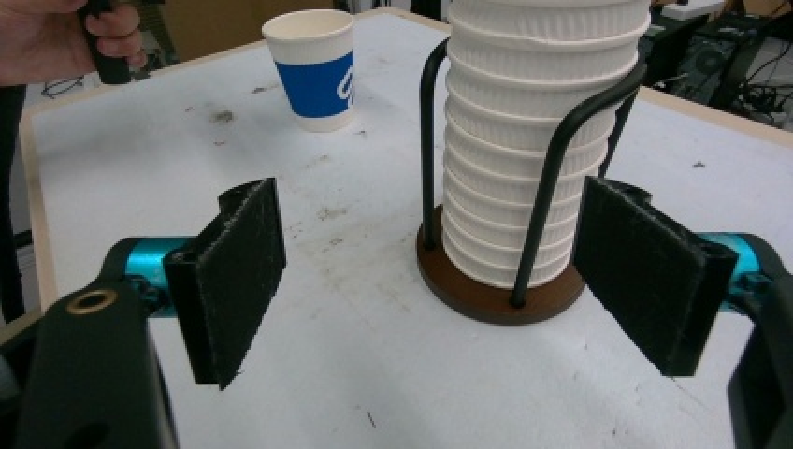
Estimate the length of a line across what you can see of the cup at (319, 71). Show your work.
Real size ≈ 6.3 cm
Opposite edges: (279, 71), (352, 71)
Apparent size = 352 - 279 = 73 px
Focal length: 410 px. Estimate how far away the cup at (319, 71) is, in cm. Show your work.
Distance = focal length · real size / apparent size = 410 · 6.3 / 73 = 35.4 cm
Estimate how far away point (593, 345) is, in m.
0.213
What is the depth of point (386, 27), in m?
0.618
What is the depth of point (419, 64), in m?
0.501
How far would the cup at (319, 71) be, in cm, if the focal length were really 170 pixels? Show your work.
Distance = focal length · real size / apparent size = 170 · 6.3 / 73 = 14.7 cm
